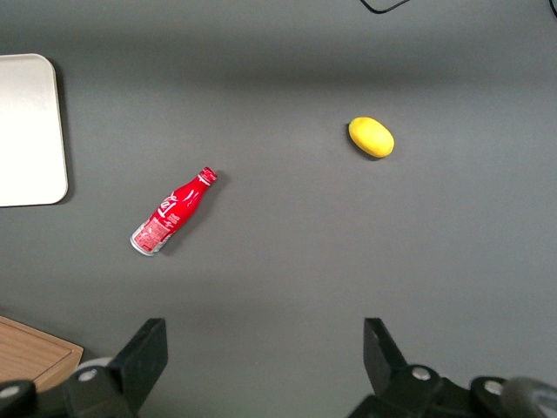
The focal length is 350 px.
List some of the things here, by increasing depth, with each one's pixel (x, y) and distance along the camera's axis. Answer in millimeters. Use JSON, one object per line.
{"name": "yellow lemon", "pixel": [366, 132], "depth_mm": 537}
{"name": "red soda bottle", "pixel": [183, 202], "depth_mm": 545}

